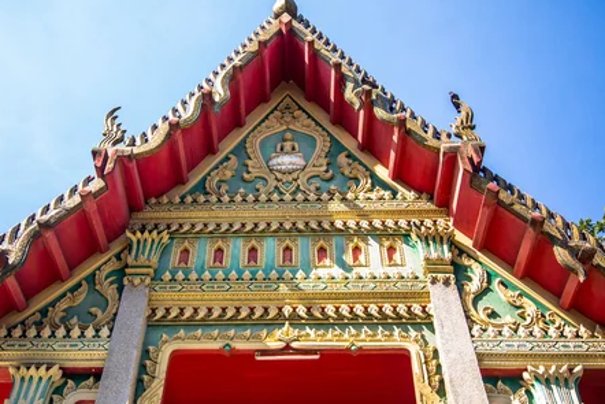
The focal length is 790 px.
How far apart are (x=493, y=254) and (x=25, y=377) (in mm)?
4497

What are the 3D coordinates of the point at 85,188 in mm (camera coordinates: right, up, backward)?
(-2080, 132, -7575)

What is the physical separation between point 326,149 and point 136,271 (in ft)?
9.17

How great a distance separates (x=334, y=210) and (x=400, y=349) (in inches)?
72.7

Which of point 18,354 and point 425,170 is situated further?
point 425,170

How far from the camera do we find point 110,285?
25.0ft

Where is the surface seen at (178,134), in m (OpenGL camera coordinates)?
(-1.31, 0.71, -8.36)

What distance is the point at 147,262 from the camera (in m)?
7.73

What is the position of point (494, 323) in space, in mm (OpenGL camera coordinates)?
(1753, -1109, -7255)

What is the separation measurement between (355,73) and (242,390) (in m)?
3.78

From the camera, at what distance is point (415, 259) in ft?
25.9

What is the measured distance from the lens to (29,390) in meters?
6.61

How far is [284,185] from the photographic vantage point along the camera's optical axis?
880cm

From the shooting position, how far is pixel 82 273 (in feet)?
25.4

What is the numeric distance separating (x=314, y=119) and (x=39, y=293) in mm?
3911

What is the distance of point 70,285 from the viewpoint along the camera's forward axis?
760cm

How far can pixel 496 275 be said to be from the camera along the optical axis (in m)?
7.73

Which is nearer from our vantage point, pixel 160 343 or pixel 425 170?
pixel 160 343

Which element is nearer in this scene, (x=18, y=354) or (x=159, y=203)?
(x=18, y=354)

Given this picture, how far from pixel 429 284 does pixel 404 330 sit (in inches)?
22.3

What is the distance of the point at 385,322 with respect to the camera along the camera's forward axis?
7.30 m
